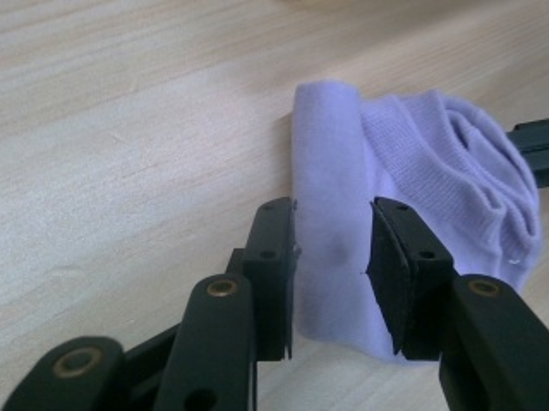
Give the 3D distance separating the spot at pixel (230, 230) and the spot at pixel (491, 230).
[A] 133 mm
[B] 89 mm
[B]
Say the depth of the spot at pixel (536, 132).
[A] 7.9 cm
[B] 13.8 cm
[B]
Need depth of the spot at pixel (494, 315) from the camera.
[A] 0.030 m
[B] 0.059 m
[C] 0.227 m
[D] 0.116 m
[B]
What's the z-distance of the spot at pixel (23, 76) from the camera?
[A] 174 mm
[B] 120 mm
[B]
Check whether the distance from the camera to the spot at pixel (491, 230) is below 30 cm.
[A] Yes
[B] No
[A]
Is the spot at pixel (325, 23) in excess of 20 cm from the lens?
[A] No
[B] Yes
[A]
